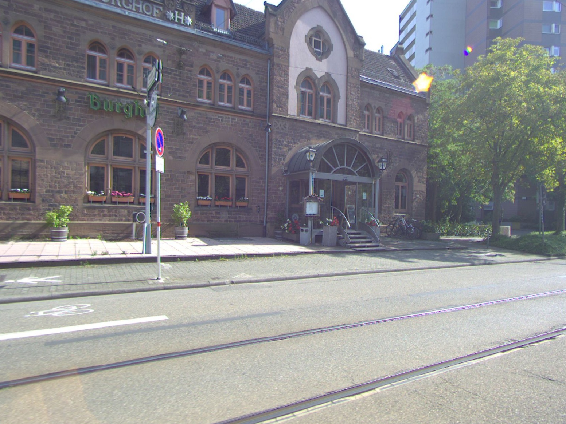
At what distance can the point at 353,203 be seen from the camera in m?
15.8

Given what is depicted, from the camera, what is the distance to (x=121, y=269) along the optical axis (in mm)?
8798

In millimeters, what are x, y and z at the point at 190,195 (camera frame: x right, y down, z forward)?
(-3735, -653, 14443)

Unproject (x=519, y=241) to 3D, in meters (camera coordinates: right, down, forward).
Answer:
(11.81, 1.39, 18.19)

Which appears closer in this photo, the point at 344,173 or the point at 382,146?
the point at 344,173

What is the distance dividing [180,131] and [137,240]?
4502mm

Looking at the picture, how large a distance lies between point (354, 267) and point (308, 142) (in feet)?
26.2

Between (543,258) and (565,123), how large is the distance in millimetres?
6245

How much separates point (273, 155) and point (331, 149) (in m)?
2.61

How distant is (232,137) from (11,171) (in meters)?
7.95

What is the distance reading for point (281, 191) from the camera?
16.2 meters

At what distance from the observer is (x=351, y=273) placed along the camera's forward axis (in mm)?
10003

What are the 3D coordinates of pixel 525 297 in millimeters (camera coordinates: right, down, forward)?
(4721, 1607, 7075)

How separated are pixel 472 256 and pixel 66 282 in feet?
45.0

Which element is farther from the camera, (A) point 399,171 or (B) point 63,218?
(A) point 399,171

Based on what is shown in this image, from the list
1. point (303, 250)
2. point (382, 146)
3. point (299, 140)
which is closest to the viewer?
point (303, 250)

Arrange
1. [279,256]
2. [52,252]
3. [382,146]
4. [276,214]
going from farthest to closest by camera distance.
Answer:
[382,146], [276,214], [279,256], [52,252]

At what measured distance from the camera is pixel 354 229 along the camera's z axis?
15302 millimetres

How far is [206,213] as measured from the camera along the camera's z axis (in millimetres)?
14836

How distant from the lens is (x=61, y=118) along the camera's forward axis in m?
12.1

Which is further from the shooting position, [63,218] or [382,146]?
[382,146]

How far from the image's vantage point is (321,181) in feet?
57.6

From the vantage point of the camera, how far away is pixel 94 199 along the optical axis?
12708mm
